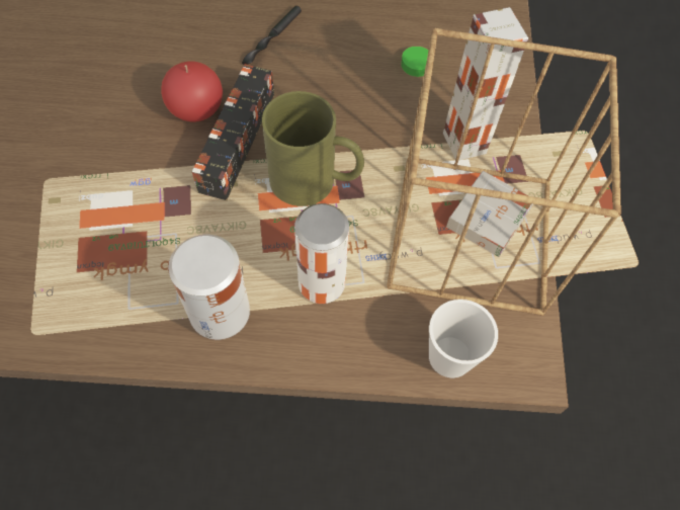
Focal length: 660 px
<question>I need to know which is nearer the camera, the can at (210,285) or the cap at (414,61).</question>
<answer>can</answer>
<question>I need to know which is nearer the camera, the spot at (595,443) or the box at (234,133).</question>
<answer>box at (234,133)</answer>
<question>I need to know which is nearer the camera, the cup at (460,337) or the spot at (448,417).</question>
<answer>cup at (460,337)</answer>
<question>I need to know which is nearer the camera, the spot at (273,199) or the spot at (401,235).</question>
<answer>spot at (401,235)</answer>
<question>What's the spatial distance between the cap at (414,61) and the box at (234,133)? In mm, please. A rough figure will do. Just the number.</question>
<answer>280</answer>
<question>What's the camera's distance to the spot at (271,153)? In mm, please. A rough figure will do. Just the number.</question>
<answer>738</answer>
